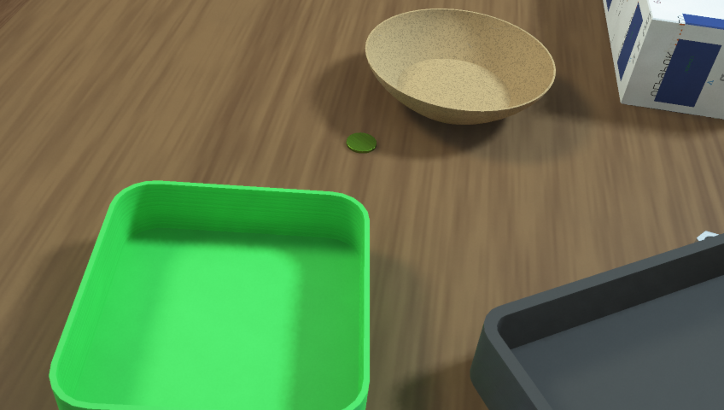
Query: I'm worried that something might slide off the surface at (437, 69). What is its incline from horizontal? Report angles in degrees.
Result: 0 deg.
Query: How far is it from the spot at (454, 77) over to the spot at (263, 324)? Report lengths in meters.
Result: 0.247m.
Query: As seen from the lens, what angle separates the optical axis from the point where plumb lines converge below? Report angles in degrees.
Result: 48 deg.
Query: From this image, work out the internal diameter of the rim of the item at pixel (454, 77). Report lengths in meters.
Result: 0.122m.
